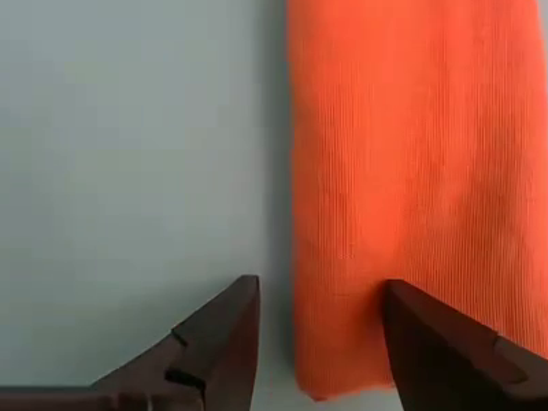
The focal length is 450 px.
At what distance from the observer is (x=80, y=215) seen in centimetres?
9.8

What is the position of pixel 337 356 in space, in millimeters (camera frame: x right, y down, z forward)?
(16, 38, 109)

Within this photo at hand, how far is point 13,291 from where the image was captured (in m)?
0.092

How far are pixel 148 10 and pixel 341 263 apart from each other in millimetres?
76

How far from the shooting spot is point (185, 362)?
0.064 meters

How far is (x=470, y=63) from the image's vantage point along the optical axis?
11.7 centimetres

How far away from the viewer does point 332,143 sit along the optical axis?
0.108m

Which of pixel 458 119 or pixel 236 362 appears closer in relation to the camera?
pixel 236 362

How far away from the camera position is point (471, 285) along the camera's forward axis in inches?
4.47

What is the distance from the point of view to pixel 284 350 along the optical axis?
0.119m

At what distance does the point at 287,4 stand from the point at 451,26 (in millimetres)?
43

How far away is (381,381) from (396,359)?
0.92 inches

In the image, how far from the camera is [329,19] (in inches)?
4.27

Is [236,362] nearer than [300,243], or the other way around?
[236,362]

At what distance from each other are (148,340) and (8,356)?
0.094ft

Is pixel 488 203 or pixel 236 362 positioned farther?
pixel 488 203

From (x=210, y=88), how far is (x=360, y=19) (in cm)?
4.0

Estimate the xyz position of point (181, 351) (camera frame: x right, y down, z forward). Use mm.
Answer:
(-14, 23, 68)

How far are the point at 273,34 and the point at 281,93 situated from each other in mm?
16

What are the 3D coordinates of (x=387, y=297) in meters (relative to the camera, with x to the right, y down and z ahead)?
(0.025, 0.021, 0.098)

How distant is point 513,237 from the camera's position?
0.113 m
